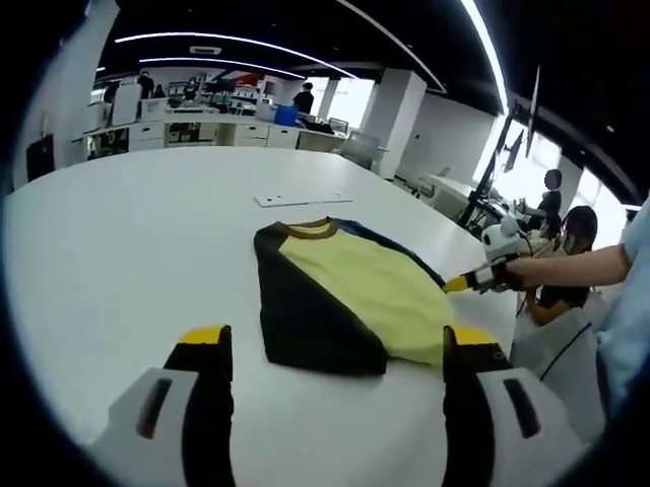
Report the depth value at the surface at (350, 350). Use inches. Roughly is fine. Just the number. 8
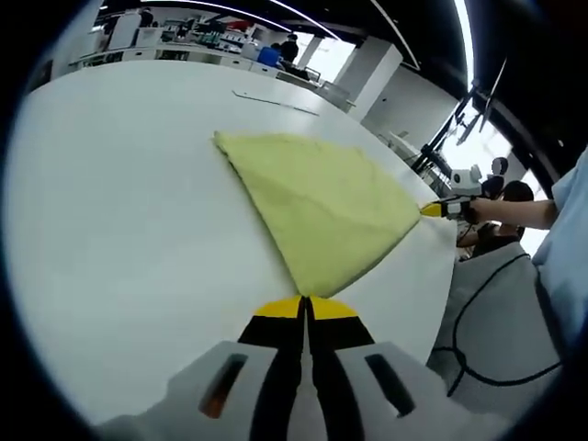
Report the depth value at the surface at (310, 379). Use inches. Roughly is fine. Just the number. 3
